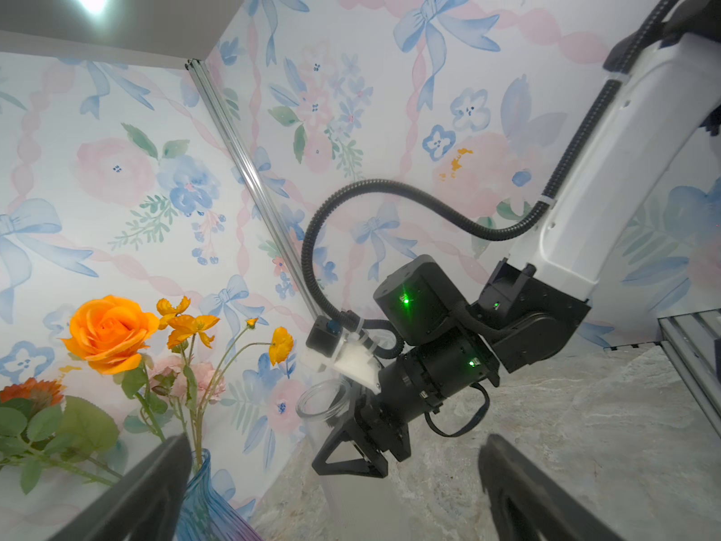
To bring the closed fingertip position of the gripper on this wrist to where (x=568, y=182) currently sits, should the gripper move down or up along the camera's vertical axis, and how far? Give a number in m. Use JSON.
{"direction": "up", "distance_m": 0.121}

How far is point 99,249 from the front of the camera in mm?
528

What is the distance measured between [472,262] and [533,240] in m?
0.427

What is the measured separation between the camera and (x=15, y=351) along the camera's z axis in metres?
0.406

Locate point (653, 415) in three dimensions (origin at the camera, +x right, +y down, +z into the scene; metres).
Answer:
(0.403, 0.189, 0.453)

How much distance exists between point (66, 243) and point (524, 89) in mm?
840

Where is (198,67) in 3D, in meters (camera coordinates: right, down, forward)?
(-0.440, -0.513, 0.791)

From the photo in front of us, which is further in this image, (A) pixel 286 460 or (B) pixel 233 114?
(B) pixel 233 114

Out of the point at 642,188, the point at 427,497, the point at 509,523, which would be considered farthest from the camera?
the point at 427,497

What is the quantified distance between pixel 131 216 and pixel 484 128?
722 mm

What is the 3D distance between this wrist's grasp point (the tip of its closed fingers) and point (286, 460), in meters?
0.759

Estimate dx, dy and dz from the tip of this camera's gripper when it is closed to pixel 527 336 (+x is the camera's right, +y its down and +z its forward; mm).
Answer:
(148, -1, 175)

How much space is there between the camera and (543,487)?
73mm

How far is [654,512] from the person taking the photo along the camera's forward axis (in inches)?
14.08

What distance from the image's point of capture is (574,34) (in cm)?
50.6

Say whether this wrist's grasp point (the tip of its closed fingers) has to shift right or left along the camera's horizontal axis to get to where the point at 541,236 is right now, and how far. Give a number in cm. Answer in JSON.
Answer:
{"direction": "right", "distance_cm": 16.5}

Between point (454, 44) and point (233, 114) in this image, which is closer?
point (454, 44)

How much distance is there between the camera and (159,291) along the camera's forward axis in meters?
0.595

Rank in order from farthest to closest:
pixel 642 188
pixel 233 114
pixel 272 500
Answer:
pixel 233 114 > pixel 272 500 > pixel 642 188

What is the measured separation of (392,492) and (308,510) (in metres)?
0.168

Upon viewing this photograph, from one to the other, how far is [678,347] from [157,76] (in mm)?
1184

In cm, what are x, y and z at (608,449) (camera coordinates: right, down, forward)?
(33.4, 22.7, 43.7)

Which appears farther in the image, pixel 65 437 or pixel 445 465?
pixel 445 465

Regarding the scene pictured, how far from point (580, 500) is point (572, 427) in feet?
0.366

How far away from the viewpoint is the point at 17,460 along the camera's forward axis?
324 millimetres

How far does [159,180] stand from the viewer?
0.656 meters

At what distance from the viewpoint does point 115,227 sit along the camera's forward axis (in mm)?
559
